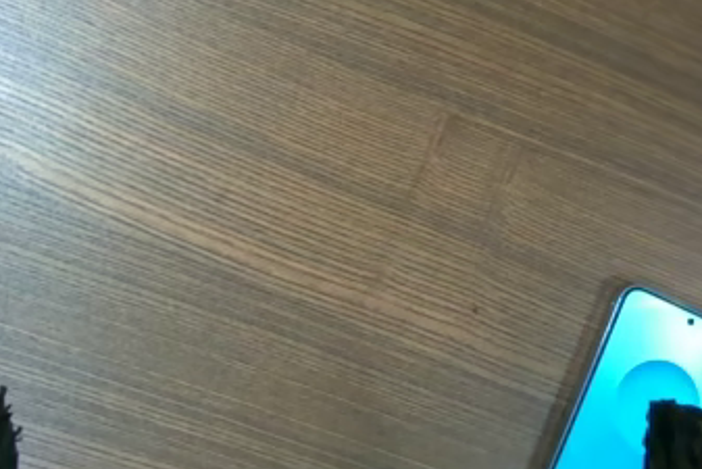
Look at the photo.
Input: Should you shift left or right to be lined up with the phone seen at 671,355? Tell me briefly.
Output: The answer is right.
Input: fingertips to the phone seen at 671,355, forward component along the gripper's pointing direction only? Tell me briefly.
Output: I'd say 0.172 meters.
